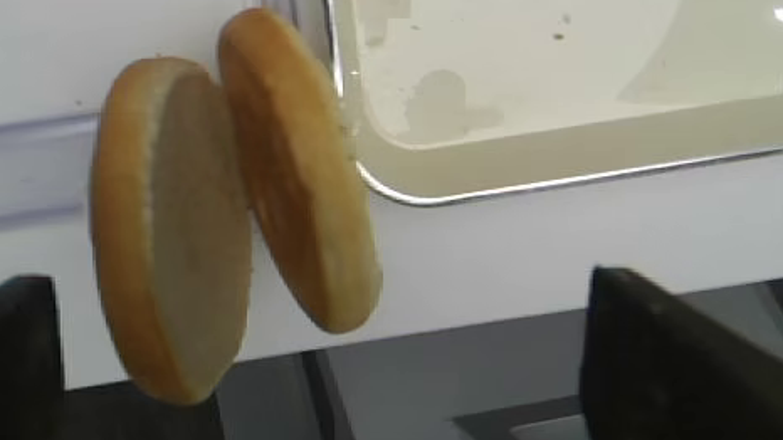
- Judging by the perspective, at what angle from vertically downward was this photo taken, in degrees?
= 25
